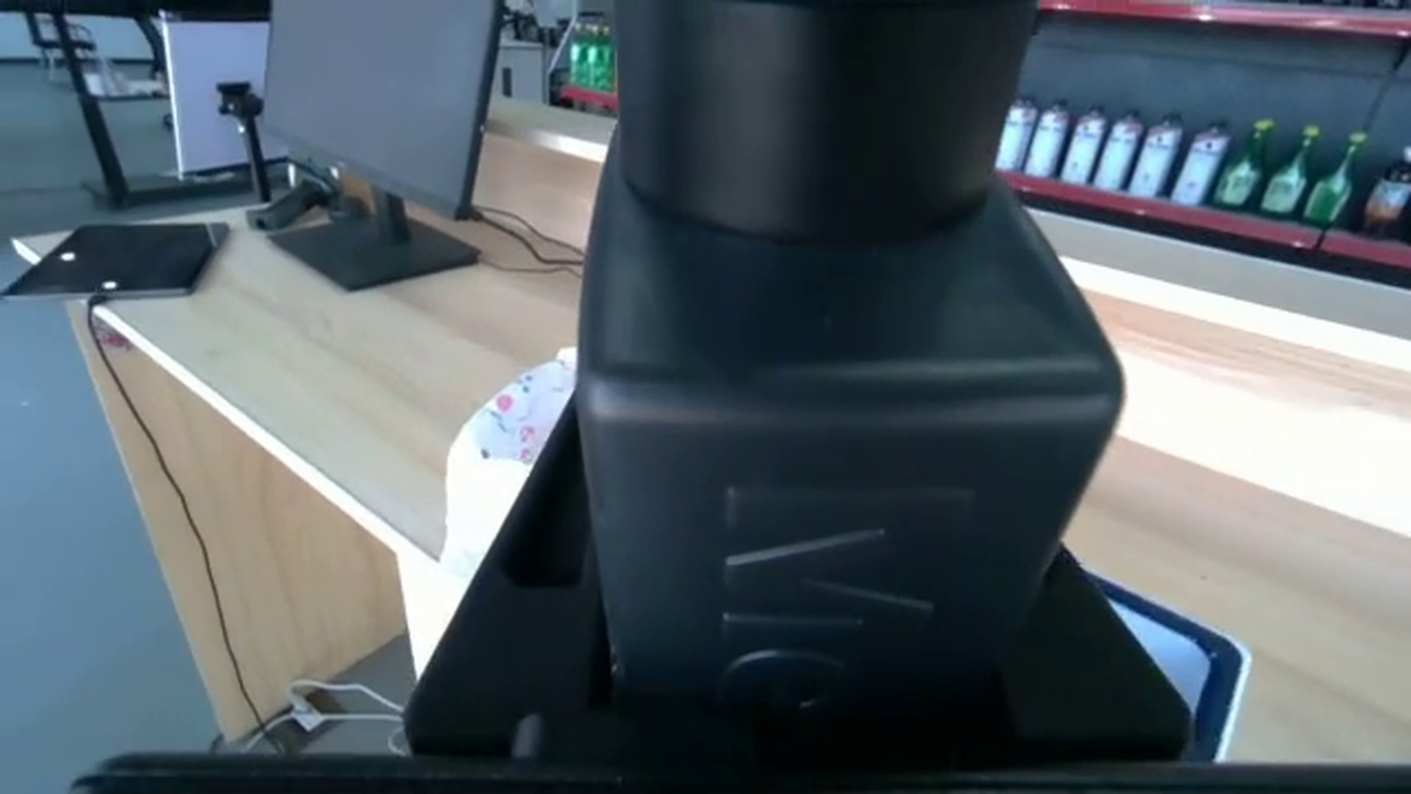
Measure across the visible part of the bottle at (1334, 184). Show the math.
Real span ~ 22.1 cm
Edges: (1316, 222), (1360, 134)
Span in pixels = sqrt((1360 - 1316)**2 + (222 - 134)**2) = 98 px
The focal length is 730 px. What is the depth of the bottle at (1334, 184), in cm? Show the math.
Distance = focal length * real span / span in pixels = 730 * 22.1 / 98 = 164.6 cm
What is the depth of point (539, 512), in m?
0.09
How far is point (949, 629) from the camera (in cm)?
6.5
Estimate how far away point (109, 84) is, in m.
3.78
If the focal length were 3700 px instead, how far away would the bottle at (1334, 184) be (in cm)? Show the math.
Distance = focal length * real span / span in pixels = 3700 * 22.1 / 98 = 834.4 cm
